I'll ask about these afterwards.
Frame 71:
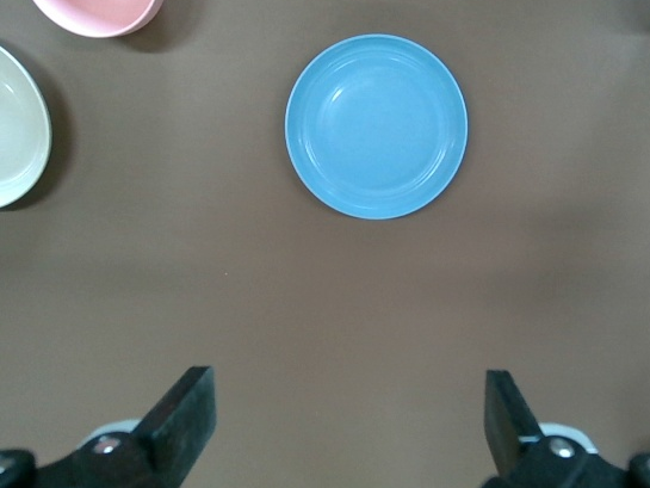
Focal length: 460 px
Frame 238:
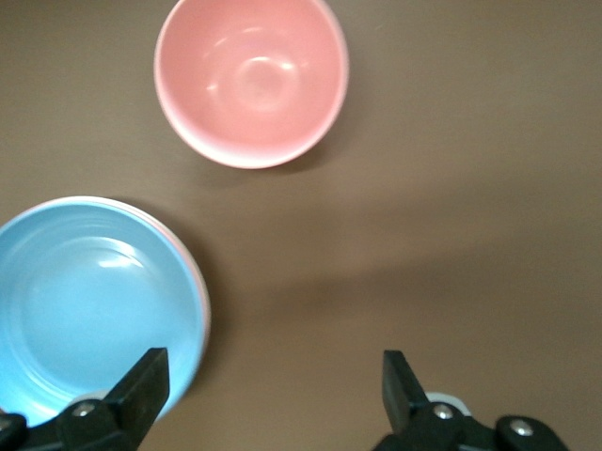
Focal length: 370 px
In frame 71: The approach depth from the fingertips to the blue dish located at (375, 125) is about 15 in.
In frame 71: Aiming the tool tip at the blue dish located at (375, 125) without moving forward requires 0 in to the right and 5 in up.
